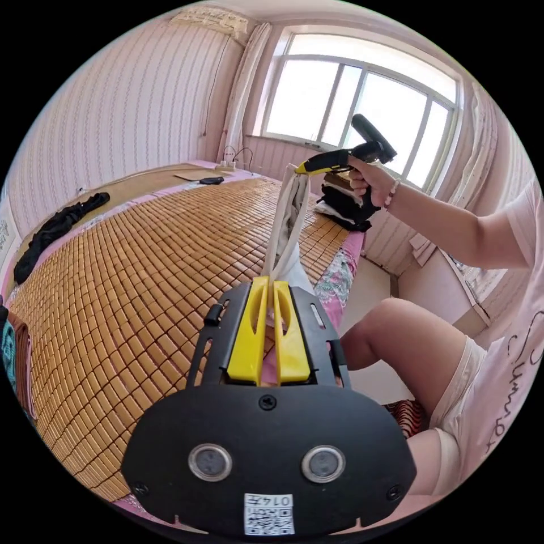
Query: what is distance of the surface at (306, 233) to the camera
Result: Roughly 66.1 centimeters.
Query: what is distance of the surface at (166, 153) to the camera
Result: Roughly 130.0 centimeters.
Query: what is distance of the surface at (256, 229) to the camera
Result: Roughly 60.4 centimeters.
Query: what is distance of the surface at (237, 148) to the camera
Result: Roughly 174.7 centimeters.
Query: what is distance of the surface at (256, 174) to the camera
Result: Roughly 136.5 centimeters.
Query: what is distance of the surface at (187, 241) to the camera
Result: Roughly 47.9 centimeters.
